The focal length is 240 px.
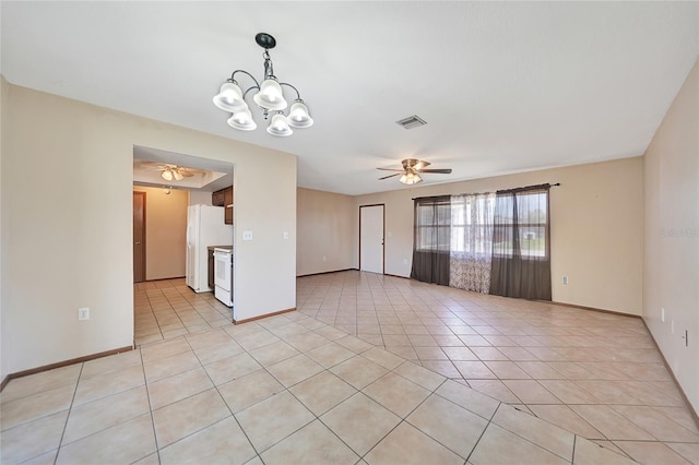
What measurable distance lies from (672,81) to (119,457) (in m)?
4.31

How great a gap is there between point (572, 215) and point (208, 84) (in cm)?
524

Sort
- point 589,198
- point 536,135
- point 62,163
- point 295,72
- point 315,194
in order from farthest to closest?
point 315,194 → point 589,198 → point 536,135 → point 62,163 → point 295,72

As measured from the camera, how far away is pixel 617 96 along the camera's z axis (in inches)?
78.1

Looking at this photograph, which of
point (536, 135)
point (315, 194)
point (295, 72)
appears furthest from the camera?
point (315, 194)

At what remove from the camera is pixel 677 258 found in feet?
6.52

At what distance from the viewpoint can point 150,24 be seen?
1.35 m

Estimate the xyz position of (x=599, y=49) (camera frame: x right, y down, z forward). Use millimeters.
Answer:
(1521, -1115, 1477)

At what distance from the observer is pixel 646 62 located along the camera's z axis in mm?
1583

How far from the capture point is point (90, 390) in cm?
186

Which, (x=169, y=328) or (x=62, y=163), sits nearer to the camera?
(x=62, y=163)

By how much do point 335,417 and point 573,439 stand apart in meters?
1.43

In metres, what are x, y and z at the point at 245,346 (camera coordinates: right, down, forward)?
(-1.10, 1.21, 2.56)

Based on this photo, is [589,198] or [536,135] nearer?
[536,135]

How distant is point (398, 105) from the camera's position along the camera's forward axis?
7.09 ft

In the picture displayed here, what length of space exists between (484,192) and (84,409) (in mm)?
5892

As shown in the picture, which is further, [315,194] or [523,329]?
[315,194]

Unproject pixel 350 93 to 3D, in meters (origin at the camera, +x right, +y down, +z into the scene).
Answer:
(0.00, -1.14, 1.99)

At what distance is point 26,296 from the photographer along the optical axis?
2008mm

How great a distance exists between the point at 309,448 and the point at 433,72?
252 cm

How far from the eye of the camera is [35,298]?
2039 mm

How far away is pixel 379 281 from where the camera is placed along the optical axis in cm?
597

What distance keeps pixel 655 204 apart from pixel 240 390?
15.0 feet
